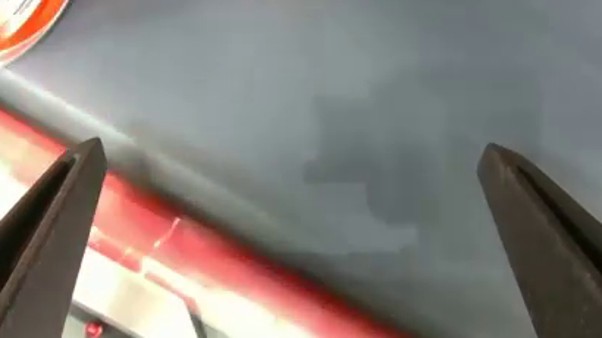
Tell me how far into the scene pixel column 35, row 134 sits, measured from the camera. 13.7 cm
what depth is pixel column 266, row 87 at 14.9 cm
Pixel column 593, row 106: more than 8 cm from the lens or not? yes
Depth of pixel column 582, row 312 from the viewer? 8.8 cm
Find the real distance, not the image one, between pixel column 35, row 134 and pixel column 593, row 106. 17.0 cm
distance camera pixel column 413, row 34 15.7 cm
